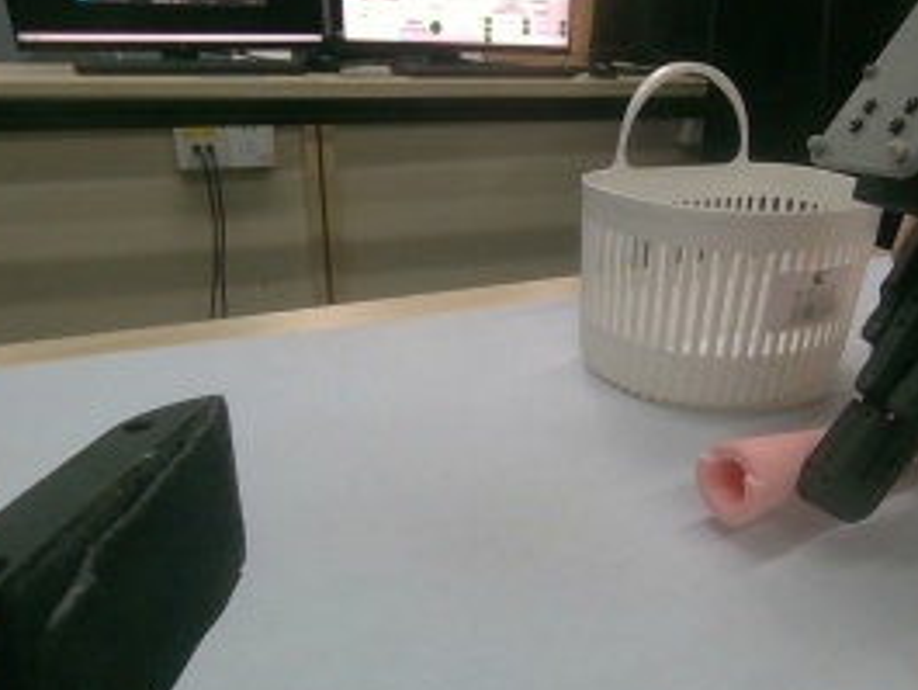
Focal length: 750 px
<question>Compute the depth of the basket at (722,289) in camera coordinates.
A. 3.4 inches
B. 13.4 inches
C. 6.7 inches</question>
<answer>B</answer>
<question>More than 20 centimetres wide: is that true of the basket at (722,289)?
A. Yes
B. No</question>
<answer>B</answer>
